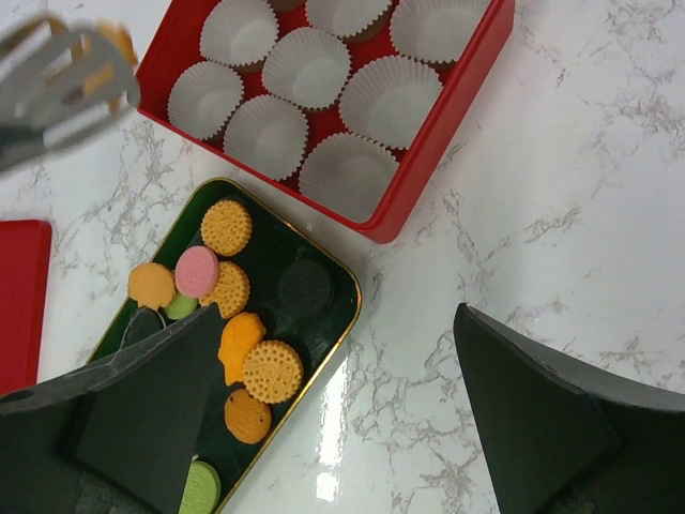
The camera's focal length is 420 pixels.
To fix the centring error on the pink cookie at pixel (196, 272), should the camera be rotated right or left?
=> left
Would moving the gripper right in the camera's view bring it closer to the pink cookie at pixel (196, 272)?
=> no
